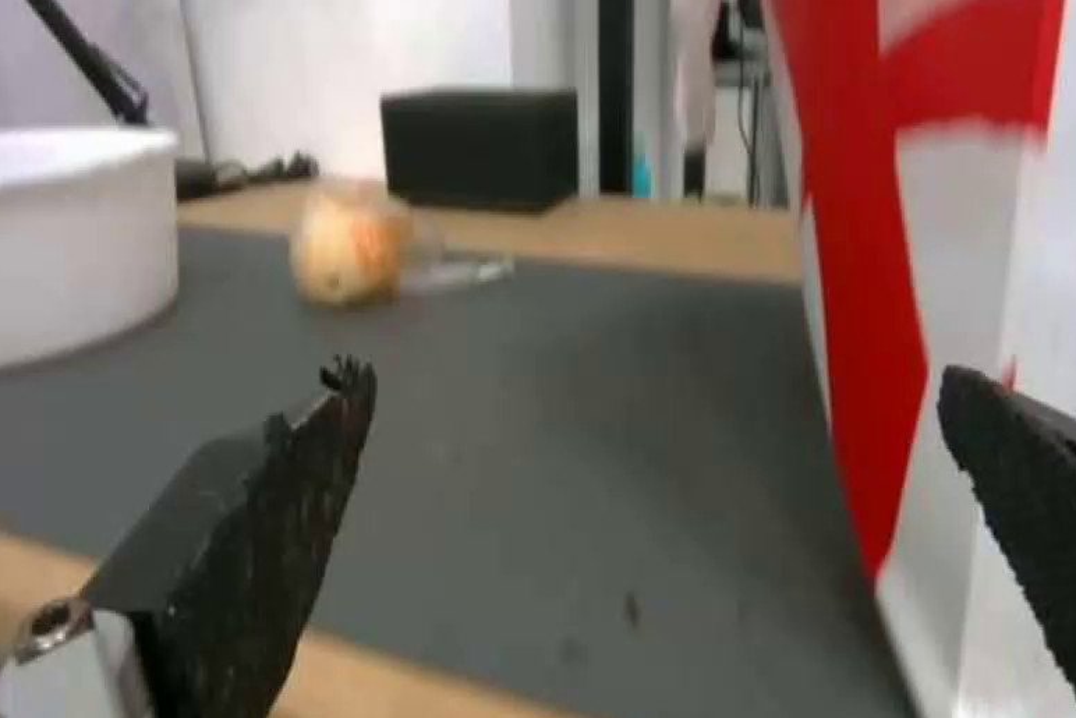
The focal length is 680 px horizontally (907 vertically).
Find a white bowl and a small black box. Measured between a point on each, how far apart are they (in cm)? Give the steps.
White bowl: pixel (55, 222), depth ≈ 42.1 cm
Small black box: pixel (463, 148), depth ≈ 77.2 cm
Difference across the image ≈ 22.3 cm
Depth difference = 77.2 − 42.1 = 35.1 cm
Distance = √(difference across the image² + depth difference²) = √(22.3² + 35.1²) = 41.6 cm
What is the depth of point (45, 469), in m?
0.361
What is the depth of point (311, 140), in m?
0.989
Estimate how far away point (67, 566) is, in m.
0.296
